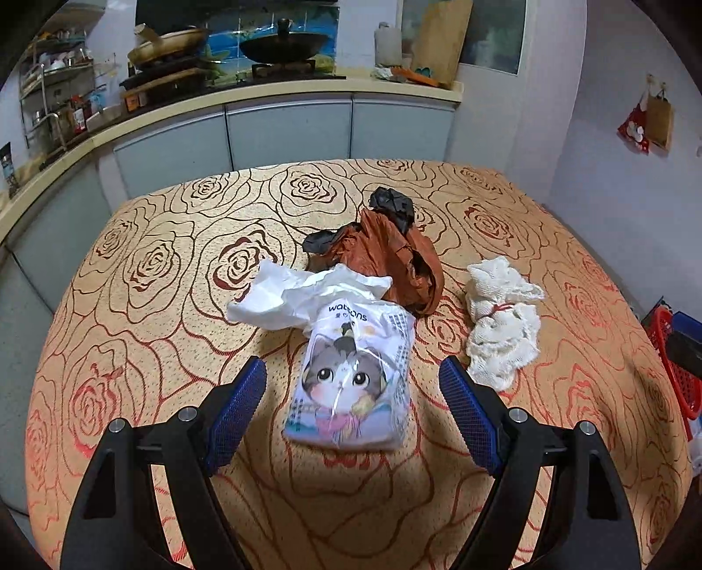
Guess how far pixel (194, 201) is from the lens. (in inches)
The depth is 11.1 in.
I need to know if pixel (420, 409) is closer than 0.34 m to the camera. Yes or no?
Yes.
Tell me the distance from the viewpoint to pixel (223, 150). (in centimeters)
Somewhere near 62.4 cm.
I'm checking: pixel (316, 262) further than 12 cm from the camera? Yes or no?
Yes.
